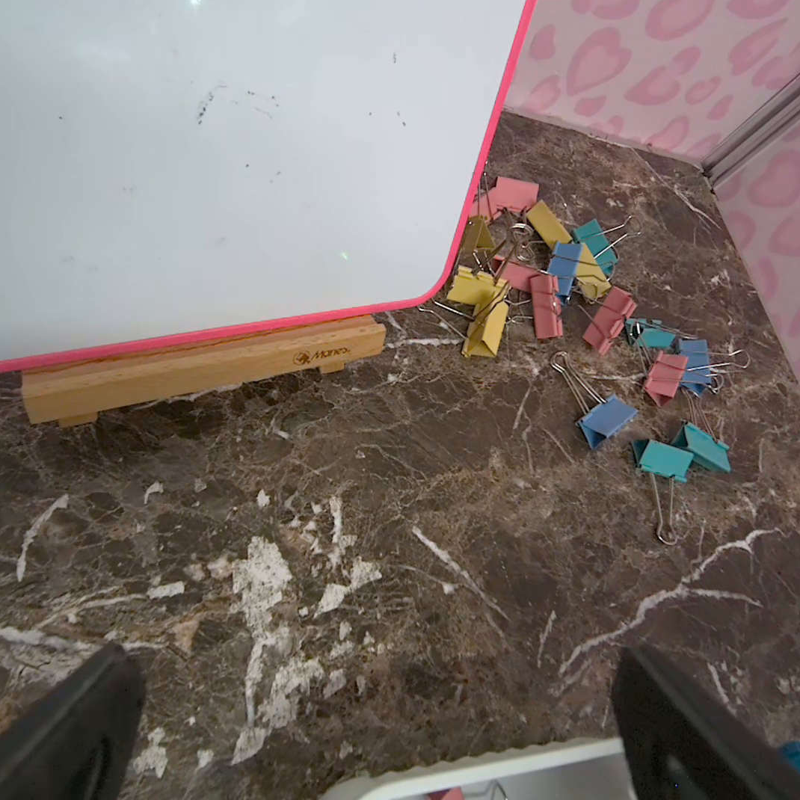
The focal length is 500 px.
Quick sanity check: is the white storage box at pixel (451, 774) closer than 400mm to the end effector tips? (yes/no)
Yes.
To get my fingers lined up with the wooden stand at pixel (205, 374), which way and how far do I move sideways? Roughly is fine.
Left 91mm.
distance from camera to the wooden stand? Roughly is fine.
264mm.
